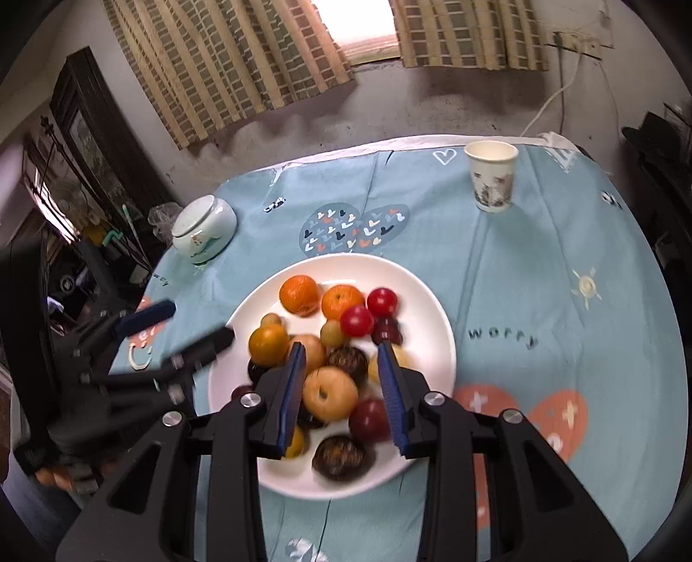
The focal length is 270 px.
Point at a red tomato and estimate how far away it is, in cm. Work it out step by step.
Pixel: (356, 320)
Edge pixels: (341, 327), (373, 316)
Apparent span = sqrt((373 - 341)**2 + (327 - 316)**2) = 34 px
Actual span ~ 3.1 cm
Depth = focal length * actual span / apparent span = 270 * 3.1 / 34 = 24.6 cm
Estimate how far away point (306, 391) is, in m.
0.202
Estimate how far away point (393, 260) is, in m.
0.319
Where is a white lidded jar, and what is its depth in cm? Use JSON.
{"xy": [204, 229], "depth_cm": 41.5}
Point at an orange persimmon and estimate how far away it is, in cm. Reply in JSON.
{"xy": [268, 345], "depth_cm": 22.4}
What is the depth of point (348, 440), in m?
0.187
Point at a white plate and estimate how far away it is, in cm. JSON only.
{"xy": [437, 320], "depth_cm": 22.3}
